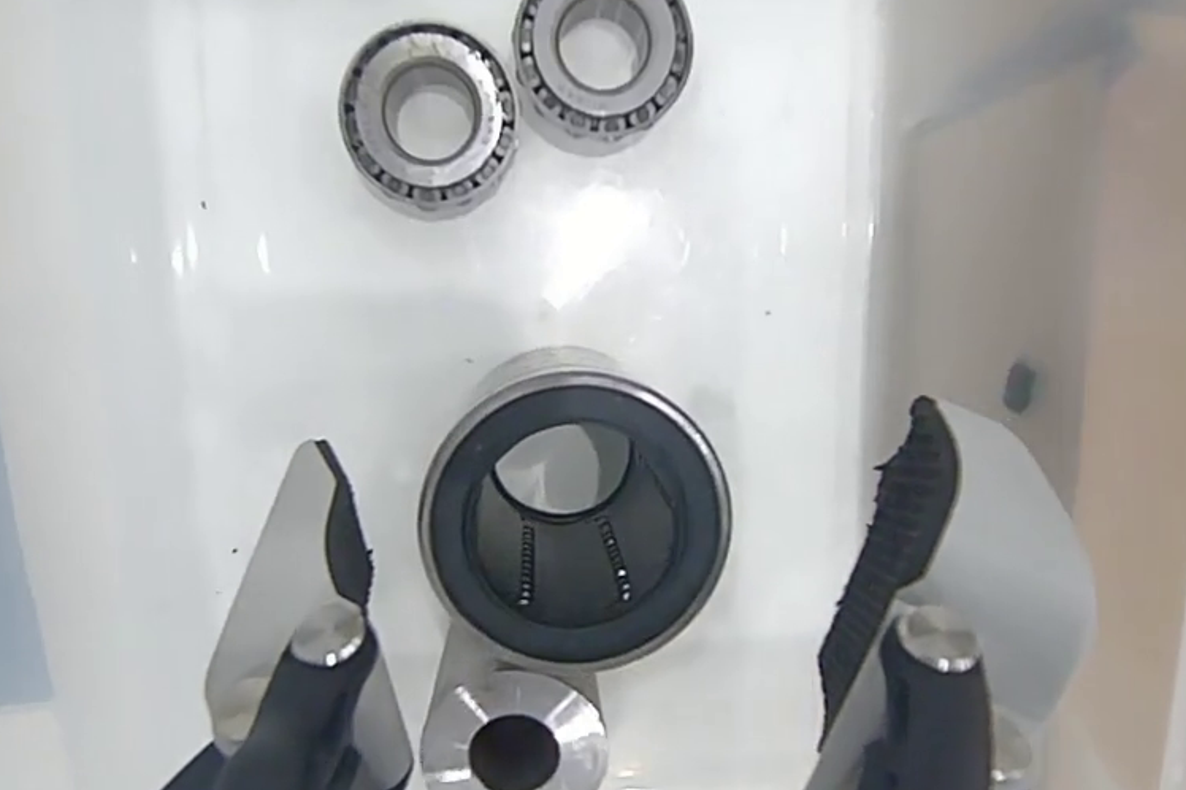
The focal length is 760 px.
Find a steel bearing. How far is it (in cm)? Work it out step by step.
Pixel: (405, 61)
Opposite edges: (421, 22), (434, 218)
Apparent span = √((434 − 421)² + (218 − 22)²) = 196 px
Real span ≈ 4.0 cm
Depth = focal length × real span ÷ apparent span = 760 × 4.0 ÷ 196 = 15.5 cm
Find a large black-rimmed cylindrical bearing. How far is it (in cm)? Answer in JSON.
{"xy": [573, 503], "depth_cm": 19.0}
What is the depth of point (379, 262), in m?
0.179
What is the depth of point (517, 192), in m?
0.178
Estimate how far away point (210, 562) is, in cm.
18.7
